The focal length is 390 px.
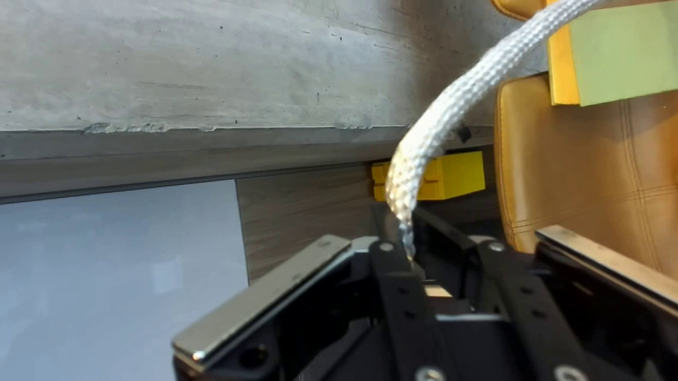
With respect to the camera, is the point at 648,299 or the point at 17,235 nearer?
the point at 648,299

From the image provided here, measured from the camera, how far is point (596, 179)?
1.779ft

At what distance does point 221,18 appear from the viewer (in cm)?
45.4

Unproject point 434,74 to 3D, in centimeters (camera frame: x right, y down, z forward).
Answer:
(17.8, -21.4, 71.7)

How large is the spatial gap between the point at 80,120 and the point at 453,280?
36.5 centimetres

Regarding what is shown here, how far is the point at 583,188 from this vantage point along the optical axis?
525 mm

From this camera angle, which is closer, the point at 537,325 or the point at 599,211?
the point at 537,325

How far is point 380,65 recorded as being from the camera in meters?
0.625

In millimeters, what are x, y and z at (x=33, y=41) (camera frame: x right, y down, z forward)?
(-265, -130, 338)

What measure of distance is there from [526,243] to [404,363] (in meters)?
0.455

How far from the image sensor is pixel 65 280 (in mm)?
931

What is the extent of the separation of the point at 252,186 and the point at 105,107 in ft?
3.001

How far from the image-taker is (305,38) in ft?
1.745

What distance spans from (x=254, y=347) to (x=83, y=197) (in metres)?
1.074

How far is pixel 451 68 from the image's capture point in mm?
751

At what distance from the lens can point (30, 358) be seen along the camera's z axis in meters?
0.883

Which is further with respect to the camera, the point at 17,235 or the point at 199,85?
the point at 17,235
